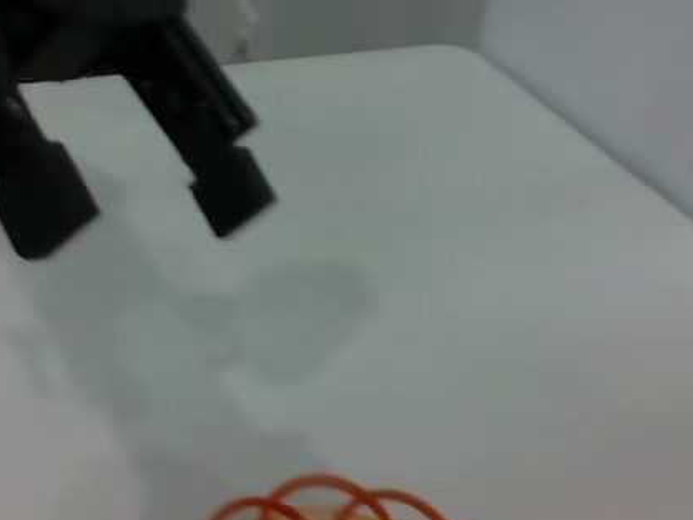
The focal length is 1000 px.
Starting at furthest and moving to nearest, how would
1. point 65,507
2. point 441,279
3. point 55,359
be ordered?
point 441,279 → point 55,359 → point 65,507

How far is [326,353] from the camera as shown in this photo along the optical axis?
47.4 centimetres

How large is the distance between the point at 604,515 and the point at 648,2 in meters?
0.328

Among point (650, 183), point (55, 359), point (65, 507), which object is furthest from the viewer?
point (650, 183)

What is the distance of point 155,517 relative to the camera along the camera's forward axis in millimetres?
383

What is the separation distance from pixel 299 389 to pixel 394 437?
4.8 cm

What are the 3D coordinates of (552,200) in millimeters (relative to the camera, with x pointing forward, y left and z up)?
(612, -124, 36)

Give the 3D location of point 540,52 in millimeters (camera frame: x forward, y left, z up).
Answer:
(708, -135, 144)

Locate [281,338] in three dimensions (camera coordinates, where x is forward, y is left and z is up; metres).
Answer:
(0.478, 0.031, -0.037)

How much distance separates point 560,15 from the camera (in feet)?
2.237

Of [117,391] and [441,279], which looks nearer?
[117,391]

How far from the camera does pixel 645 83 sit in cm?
62.3

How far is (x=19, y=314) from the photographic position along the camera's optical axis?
18.44 inches

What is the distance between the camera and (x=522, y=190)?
0.619 m

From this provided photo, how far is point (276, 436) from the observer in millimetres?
426

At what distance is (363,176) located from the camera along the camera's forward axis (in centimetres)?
60.9

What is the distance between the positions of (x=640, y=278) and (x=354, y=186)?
0.169 metres

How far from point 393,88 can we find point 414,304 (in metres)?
0.246

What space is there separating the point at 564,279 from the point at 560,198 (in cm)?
8.4

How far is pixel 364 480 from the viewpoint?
1.350 feet

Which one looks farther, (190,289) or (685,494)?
(190,289)

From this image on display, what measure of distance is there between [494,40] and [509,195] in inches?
7.51

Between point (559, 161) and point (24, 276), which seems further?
point (559, 161)
